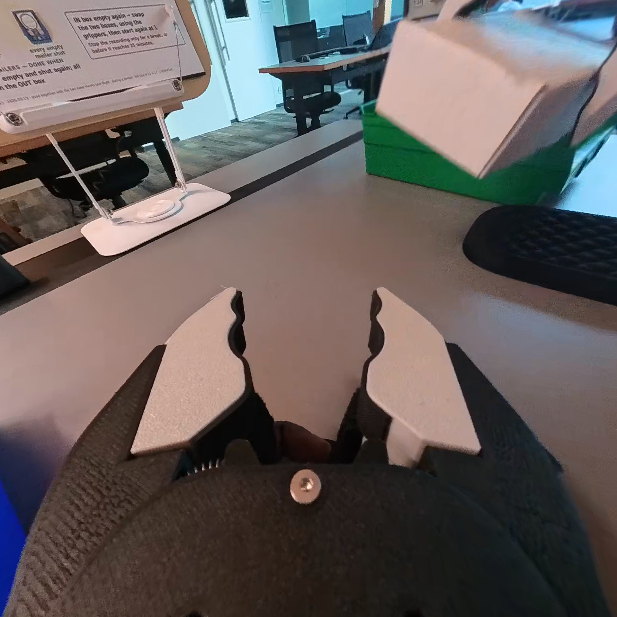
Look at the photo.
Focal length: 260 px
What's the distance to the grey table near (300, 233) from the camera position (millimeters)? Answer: 359 millimeters
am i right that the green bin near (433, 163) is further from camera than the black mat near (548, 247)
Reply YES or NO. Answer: YES
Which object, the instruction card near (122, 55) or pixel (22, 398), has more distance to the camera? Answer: the instruction card near (122, 55)
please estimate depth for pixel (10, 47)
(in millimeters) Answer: 273 millimeters
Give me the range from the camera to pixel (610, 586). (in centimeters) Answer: 11.6 centimeters
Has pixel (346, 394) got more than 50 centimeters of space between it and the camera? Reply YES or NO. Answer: NO
